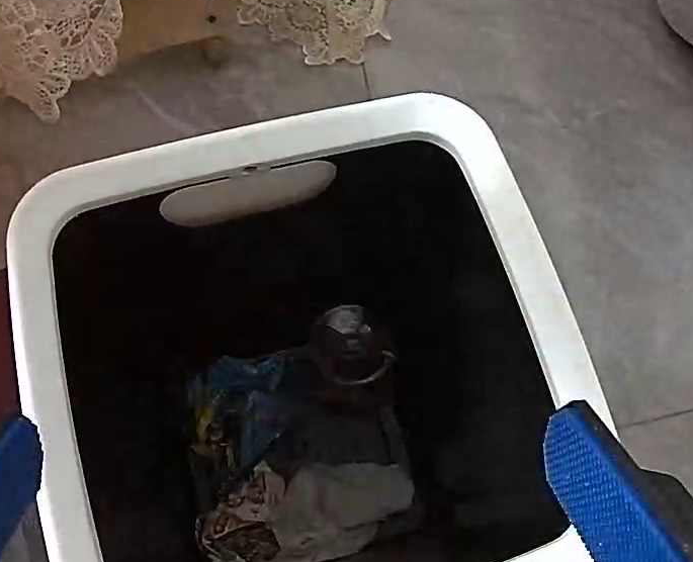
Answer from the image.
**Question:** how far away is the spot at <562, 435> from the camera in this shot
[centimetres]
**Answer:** 10.7 centimetres

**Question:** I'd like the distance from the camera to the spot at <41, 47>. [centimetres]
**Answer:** 29.1 centimetres

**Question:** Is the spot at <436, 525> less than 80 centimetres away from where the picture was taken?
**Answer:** yes

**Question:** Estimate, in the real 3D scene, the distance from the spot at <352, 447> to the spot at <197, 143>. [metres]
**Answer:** 0.296 metres

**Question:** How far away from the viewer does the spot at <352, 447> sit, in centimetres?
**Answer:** 46.3 centimetres

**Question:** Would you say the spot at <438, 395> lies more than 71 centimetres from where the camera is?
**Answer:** no

